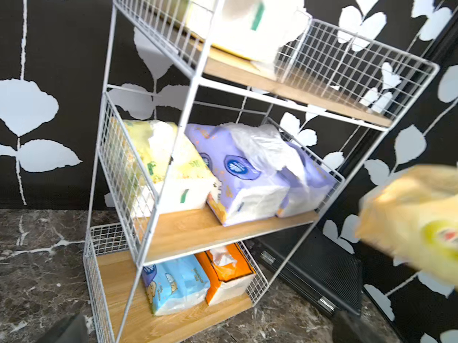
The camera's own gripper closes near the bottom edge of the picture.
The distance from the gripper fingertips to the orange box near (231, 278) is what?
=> 0.385 m from the fingertips.
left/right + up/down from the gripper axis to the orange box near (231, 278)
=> It's 0.033 m to the right and 0.263 m down.
